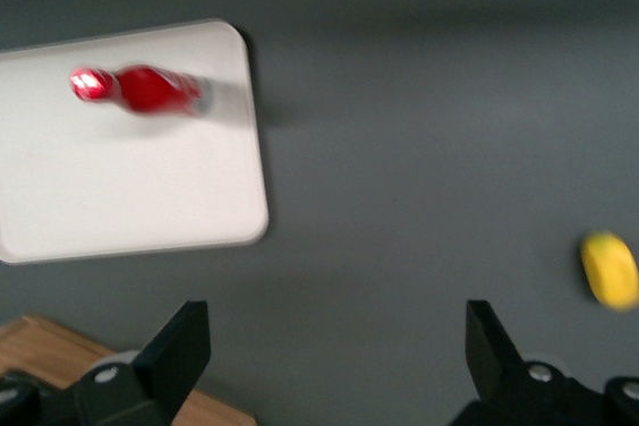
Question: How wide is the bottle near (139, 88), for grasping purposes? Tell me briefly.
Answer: Best guess: 0.047 m.

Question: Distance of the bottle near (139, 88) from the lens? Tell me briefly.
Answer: About 0.406 m.

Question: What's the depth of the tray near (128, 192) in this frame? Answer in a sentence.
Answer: Its depth is about 0.542 m.

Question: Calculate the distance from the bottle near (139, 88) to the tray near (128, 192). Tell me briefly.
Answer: Somewhere around 0.192 m.

